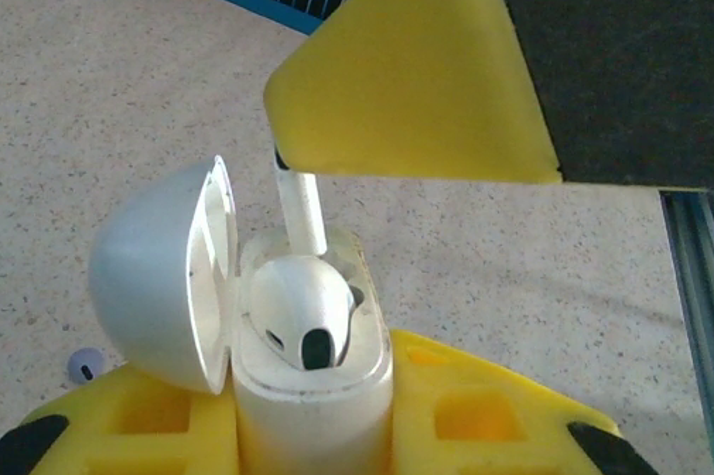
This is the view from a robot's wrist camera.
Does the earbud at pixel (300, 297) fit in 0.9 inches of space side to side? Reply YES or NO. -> YES
